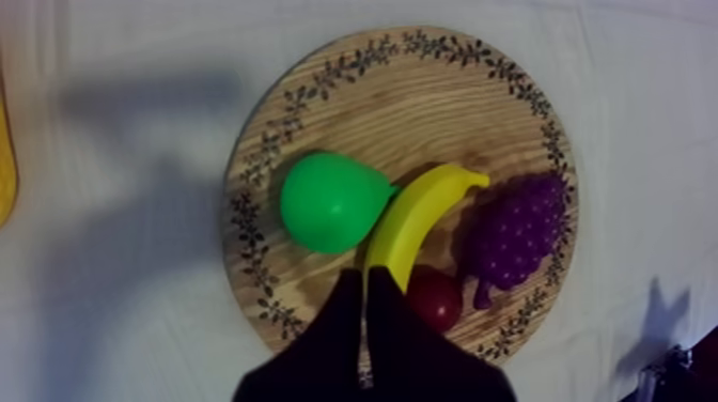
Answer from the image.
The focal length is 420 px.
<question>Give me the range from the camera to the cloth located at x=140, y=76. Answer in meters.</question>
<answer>0.283 m</answer>
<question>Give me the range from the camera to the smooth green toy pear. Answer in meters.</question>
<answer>0.270 m</answer>
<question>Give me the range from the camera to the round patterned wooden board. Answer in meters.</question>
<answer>0.330 m</answer>
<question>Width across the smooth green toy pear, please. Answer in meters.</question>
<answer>0.067 m</answer>
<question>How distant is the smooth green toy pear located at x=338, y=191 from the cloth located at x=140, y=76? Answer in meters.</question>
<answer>0.185 m</answer>
